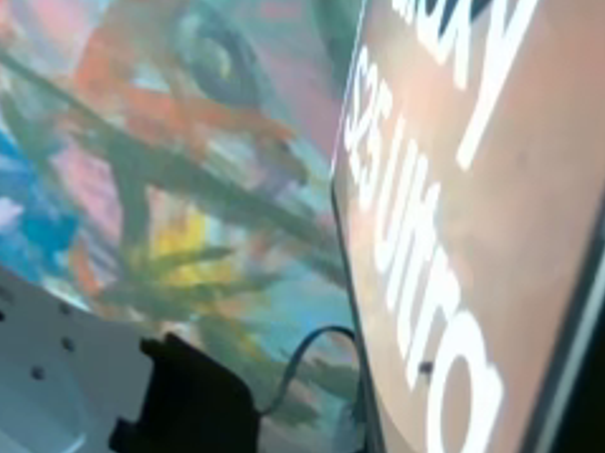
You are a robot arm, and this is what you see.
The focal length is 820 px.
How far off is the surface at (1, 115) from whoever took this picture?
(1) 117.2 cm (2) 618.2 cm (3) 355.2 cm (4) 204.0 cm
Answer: 1
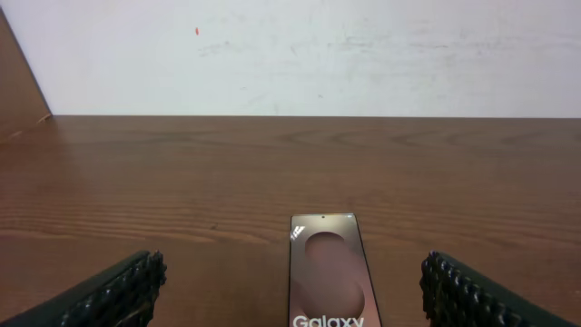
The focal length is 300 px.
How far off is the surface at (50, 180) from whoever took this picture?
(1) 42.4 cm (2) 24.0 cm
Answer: 1
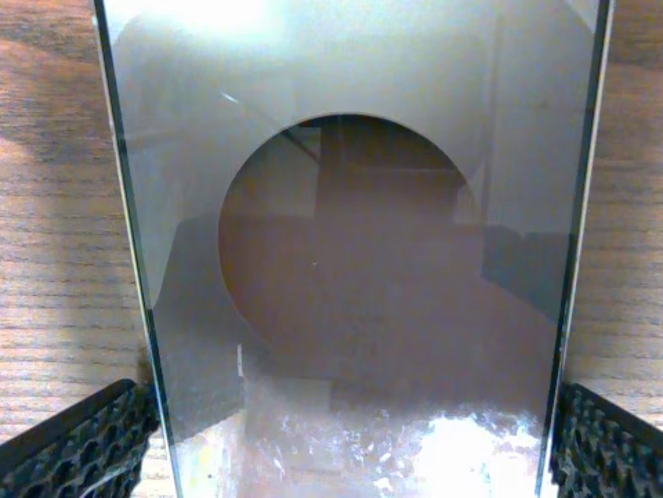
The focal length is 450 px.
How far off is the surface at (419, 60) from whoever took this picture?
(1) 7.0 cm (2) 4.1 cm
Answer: 1
